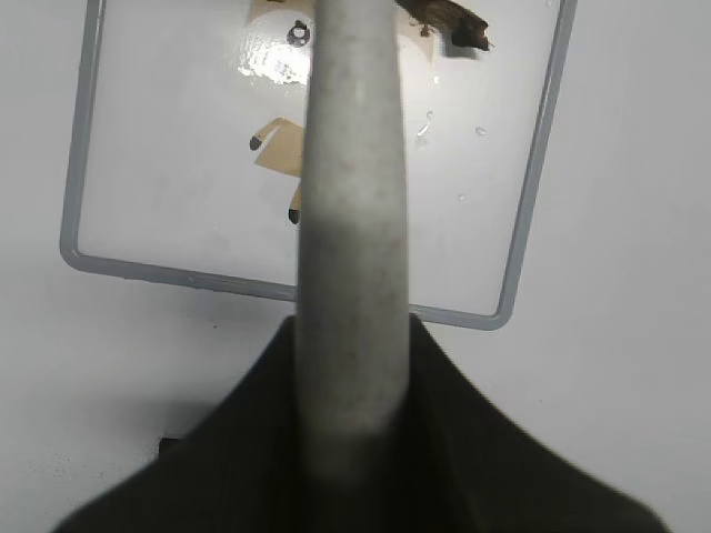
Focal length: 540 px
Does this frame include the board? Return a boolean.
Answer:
True
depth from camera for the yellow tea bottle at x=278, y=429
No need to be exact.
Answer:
Not found.
